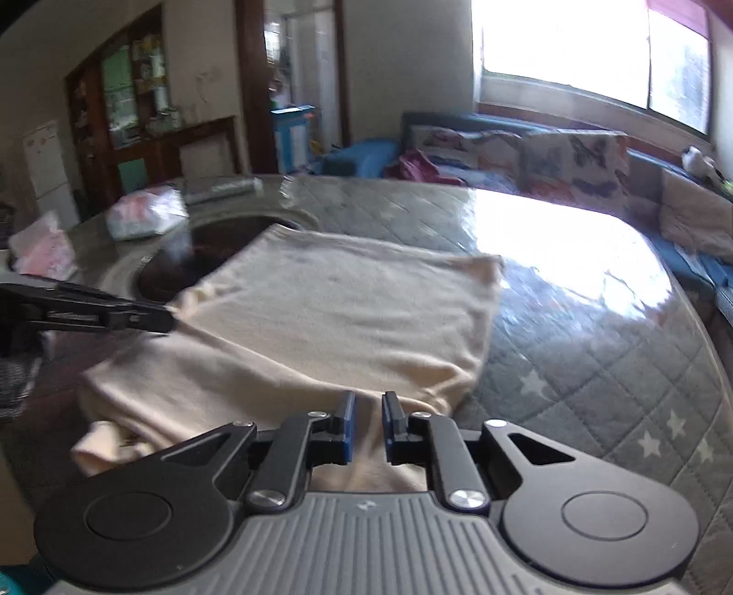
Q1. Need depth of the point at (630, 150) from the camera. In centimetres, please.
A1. 136.9cm from the camera.

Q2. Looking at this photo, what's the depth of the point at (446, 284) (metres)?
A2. Somewhere near 0.296m.

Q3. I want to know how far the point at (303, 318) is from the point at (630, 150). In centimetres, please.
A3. The distance is about 219.1cm.

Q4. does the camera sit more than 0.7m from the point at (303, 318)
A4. no

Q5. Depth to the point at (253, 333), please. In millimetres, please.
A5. About 257mm.

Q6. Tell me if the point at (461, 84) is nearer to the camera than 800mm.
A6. no

